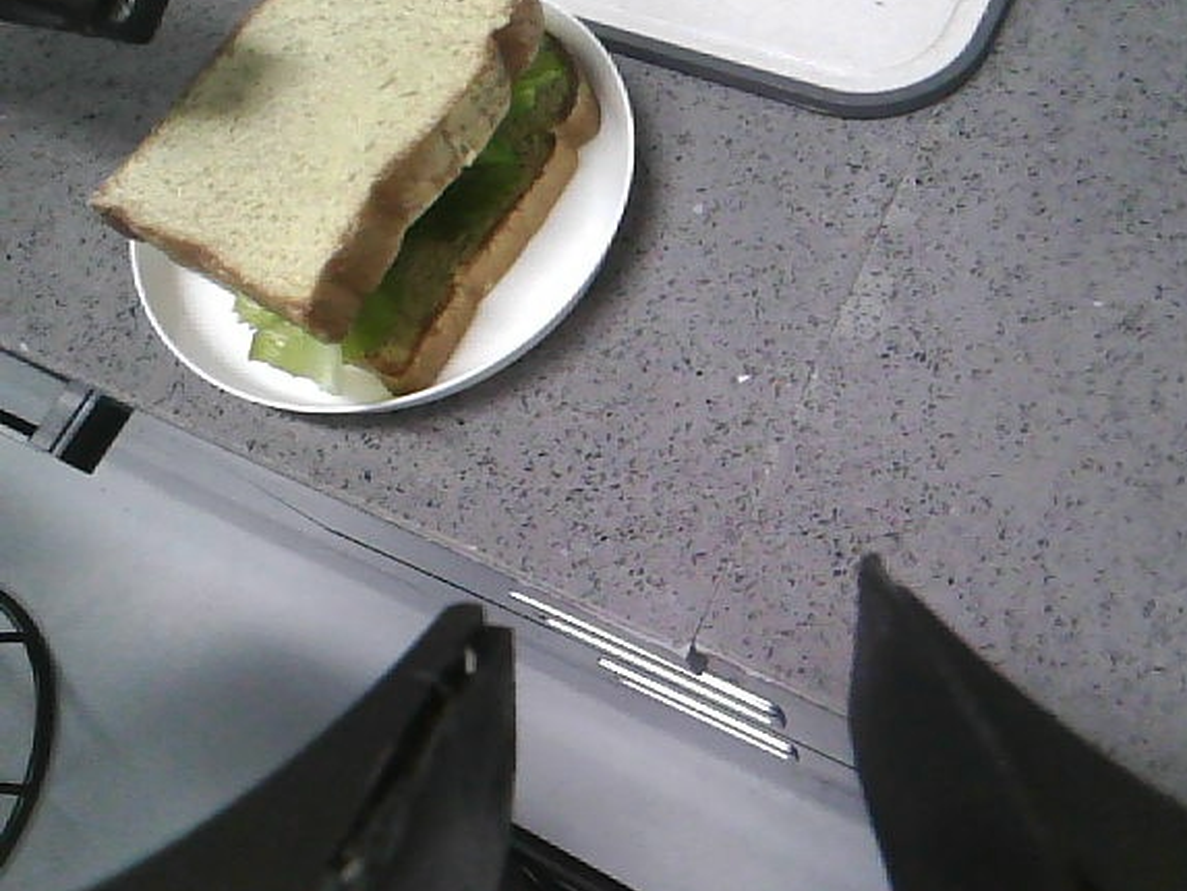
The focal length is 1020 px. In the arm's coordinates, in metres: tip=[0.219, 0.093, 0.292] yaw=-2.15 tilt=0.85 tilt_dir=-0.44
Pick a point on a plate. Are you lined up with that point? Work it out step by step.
Plate: at (191, 311)
Where the gripper would land if lowered straight down: (785, 817)
Offset right in the image: about -0.195 m
Offset up in the image: about 0.166 m
Image right, in the arm's axes = (cos(yaw), sin(yaw)) = (cos(-2.15), sin(-2.15)) = (-0.547, -0.837)
Image up, in the arm's axes = (-sin(yaw), cos(yaw)) = (0.837, -0.547)
Move = offset right * image right + offset up * image up = -0.195 * (-0.547, -0.837) + 0.166 * (0.837, -0.547) = (0.246, 0.072) m
New position = tip + move = (0.219, 0.093) + (0.246, 0.072) = (0.465, 0.165) m
Length of the move = sqrt(0.246^2 + 0.072^2) = 0.256 m
Lined up (within 0.02 m)? 0.256 >= 0.02, so no
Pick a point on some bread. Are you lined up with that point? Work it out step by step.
Bread: at (361, 85)
Where the gripper would land if lowered straight down: (785, 817)
Offset right in the image: about -0.111 m
Offset up in the image: about 0.205 m
Image right, in the arm's axes = (cos(yaw), sin(yaw)) = (cos(-2.15), sin(-2.15)) = (-0.547, -0.837)
Image up, in the arm's axes = (-sin(yaw), cos(yaw)) = (0.837, -0.547)
Move = offset right * image right + offset up * image up = -0.111 * (-0.547, -0.837) + 0.205 * (0.837, -0.547) = (0.232, -0.019) m
New position = tip + move = (0.219, 0.093) + (0.232, -0.019) = (0.451, 0.074) m
Length of the move = sqrt(0.232^2 + (-0.019)^2) = 0.233 m
Lined up (within 0.02 m)? 0.233 >= 0.02, so no
